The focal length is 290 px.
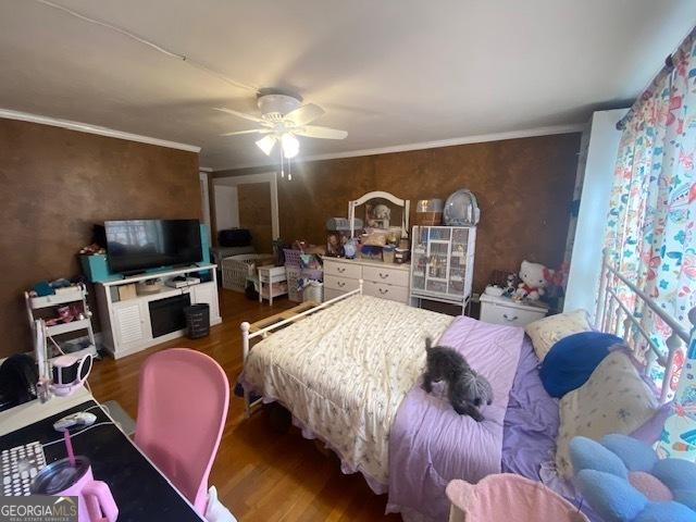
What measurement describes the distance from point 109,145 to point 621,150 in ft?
14.7

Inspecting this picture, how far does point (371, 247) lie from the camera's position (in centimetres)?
378

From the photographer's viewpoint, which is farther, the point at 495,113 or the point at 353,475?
the point at 495,113

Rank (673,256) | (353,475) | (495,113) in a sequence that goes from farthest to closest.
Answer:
(495,113), (353,475), (673,256)

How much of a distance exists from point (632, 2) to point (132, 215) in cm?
402

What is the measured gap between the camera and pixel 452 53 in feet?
4.57

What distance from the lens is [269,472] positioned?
1656 millimetres

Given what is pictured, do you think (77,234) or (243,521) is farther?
(77,234)

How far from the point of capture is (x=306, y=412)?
5.37 feet

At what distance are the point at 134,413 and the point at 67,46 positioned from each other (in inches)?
89.1

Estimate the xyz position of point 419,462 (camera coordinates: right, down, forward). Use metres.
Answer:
(0.31, 0.87, 1.23)

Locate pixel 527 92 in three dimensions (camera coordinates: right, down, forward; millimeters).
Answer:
(1175, -1097, 1867)

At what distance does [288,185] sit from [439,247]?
2.70 meters

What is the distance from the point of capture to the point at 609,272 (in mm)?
2002

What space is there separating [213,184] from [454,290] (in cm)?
477

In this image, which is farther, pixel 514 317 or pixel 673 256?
pixel 514 317

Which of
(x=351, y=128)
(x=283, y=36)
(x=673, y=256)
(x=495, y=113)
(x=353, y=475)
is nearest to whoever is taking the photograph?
(x=673, y=256)

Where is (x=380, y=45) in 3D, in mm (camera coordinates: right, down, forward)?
(149, -1000, 1324)

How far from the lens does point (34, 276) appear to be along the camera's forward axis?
2.60m

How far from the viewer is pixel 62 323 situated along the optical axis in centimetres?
254

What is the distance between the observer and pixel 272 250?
17.5ft

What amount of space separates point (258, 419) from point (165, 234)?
230 cm

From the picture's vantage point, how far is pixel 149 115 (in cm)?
237
